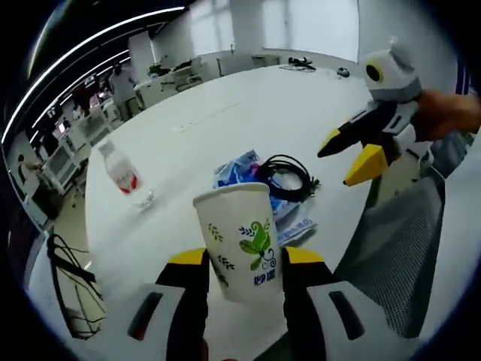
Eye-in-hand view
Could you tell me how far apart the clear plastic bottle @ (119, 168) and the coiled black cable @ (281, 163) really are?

~34.4 centimetres

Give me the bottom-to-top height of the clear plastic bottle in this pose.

It stands 15.2 centimetres high.

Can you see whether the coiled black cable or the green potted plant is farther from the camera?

The green potted plant, I'd say.

